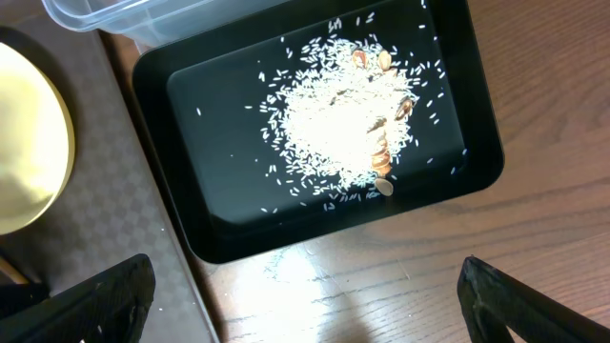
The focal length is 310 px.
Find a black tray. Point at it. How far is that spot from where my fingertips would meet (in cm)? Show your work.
Where the fingertips would meet: at (301, 283), depth ≈ 9.5 cm
Black tray: at (195, 74), depth ≈ 28.7 cm
Forward = object depth − fingertip depth = 28.7 − 9.5 = 19.2 cm
Right of the fingertips ≈ -9.9 cm
Down from the fingertips ≈ -12.3 cm
Total distance = √(forward² + right² + down²) = √(19.2² + (-9.9)² + (-12.3)²) = 24.9 cm
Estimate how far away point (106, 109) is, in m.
0.294
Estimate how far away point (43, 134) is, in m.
0.297
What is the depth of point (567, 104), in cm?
27.8
